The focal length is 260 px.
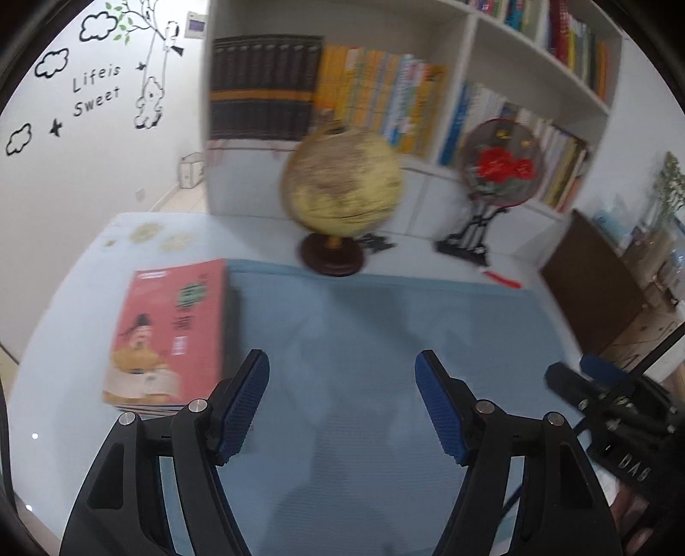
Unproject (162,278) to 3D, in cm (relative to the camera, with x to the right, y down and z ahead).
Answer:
(-27.7, -1.2, 34.5)

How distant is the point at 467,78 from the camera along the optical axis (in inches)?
15.32

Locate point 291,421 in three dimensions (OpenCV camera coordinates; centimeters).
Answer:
(-5.9, 16.7, 29.2)

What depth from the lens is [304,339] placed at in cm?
37.8

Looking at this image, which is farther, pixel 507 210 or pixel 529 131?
pixel 507 210

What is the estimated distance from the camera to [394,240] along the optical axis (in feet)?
2.02

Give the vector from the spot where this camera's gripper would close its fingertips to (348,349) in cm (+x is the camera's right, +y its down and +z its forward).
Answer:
(1.3, 5.8, 24.9)

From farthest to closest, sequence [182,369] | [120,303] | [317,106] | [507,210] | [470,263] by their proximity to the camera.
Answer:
[470,263]
[507,210]
[317,106]
[120,303]
[182,369]

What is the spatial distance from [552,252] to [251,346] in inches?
35.73

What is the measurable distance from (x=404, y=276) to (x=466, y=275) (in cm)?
17.3

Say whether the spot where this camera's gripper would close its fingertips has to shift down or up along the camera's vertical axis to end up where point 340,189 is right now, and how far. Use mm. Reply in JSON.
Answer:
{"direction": "up", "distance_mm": 168}

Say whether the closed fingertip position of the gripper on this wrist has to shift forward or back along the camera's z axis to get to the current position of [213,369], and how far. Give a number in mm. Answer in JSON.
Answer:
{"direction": "forward", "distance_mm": 128}

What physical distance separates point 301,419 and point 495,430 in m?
0.28

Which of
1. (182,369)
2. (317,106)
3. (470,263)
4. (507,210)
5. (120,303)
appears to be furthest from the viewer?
(470,263)

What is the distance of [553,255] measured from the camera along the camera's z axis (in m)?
0.66

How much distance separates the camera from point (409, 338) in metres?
0.41

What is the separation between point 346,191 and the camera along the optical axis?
349 millimetres

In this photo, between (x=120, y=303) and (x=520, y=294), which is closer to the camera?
(x=120, y=303)

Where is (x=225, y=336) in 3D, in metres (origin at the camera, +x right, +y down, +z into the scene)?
(-0.167, 0.074, 0.356)

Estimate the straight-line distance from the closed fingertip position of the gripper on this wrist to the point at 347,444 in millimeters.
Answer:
220

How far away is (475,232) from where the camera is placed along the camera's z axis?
578 millimetres

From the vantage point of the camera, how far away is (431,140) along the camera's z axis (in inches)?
19.06

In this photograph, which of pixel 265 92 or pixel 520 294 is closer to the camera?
pixel 265 92

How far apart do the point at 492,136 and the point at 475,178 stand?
107 mm

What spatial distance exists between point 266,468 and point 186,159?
2.64m

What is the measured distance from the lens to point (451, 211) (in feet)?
1.94

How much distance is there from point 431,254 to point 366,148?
13.56 inches
